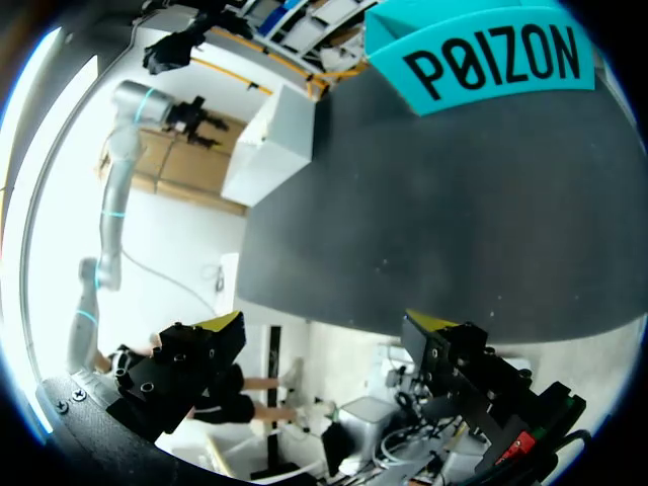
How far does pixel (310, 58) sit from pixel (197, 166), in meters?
1.818 m
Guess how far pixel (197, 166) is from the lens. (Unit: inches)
51.5 in
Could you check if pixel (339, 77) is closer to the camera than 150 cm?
Nope
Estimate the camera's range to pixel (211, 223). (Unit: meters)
1.474 m
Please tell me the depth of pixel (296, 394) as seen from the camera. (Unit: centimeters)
146.1 cm
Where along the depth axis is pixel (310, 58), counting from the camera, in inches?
71.8 in
